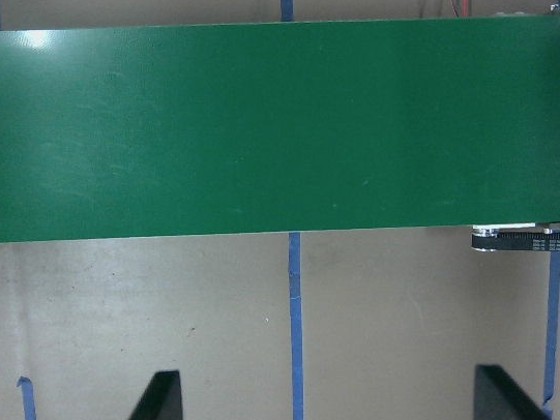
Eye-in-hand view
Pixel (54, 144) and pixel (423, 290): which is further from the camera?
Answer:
Pixel (423, 290)
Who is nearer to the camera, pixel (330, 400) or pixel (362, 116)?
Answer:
Pixel (362, 116)
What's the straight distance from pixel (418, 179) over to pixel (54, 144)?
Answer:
26.2 cm
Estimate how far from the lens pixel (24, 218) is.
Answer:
34.9 cm
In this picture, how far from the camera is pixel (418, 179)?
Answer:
34.8 cm
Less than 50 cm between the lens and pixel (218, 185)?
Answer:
Yes
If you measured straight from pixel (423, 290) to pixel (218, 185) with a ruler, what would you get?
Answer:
21.5 cm
